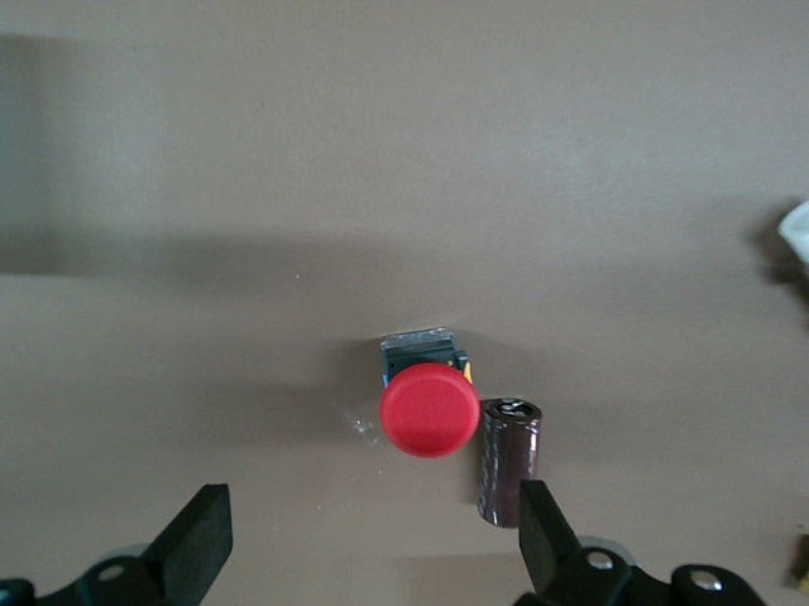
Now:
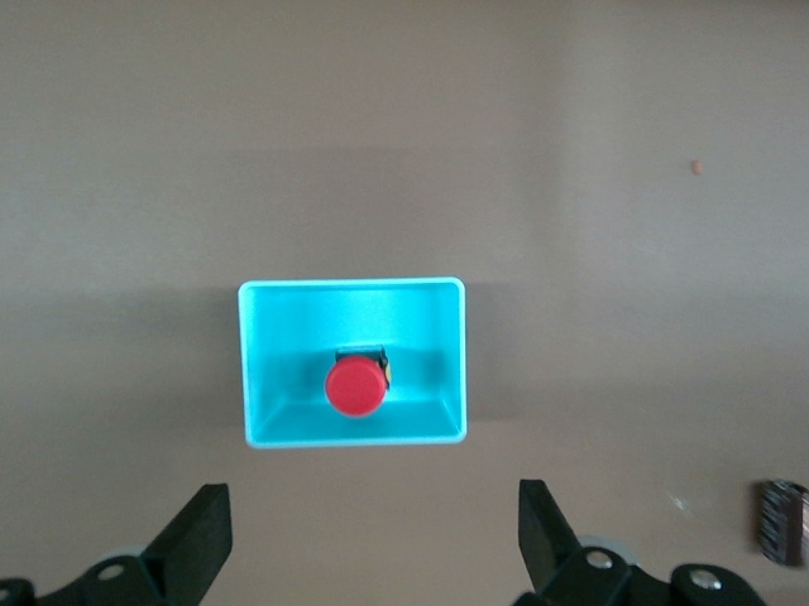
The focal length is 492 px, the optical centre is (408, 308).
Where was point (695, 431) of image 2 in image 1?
[383, 312]
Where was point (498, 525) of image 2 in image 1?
[74, 436]
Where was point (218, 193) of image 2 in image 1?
out of view
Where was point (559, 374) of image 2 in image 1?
[153, 203]
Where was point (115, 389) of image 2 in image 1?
out of view
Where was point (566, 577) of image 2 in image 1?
on the gripper
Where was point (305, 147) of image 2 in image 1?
out of view
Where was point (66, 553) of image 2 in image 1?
out of view
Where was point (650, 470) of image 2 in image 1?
[310, 368]
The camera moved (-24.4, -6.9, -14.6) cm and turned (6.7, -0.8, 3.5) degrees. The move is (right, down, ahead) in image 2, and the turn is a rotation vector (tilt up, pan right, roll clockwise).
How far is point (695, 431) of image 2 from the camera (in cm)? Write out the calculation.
In image 1: (383, 312)
Lens distortion: small
Without the rotation = (383, 312) rotated by (-6.7, 0.8, -3.5) degrees = (392, 371)
Shift in x = 392 − 695 = -303 px
Pixels from centre = 392 − 408 = -16 px
Depth = (focal length × move right − pixels from centre × move ahead) ÷ shift = (492 × (-24.4) − (-16) × (-14.6)) ÷ (-303) = (-12004.8 − 233.6) ÷ (-303) = -12238.4 ÷ (-303) = 40.4 cm
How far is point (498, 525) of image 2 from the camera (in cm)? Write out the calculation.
In image 1: (74, 436)
Lens distortion: small
Without the rotation = (74, 436) rotated by (-6.7, 0.8, -3.5) degrees = (81, 519)
Shift in x = 81 − 498 = -417 px
Pixels from centre = 81 − 408 = -327 px
Depth = (focal length × move right − pixels from centre × move ahead) ÷ shift = (492 × (-24.4) − (-327) × (-14.6)) ÷ (-417) = (-12004.8 − 4774.2) ÷ (-417) = -16779 ÷ (-417) = 40.2 cm
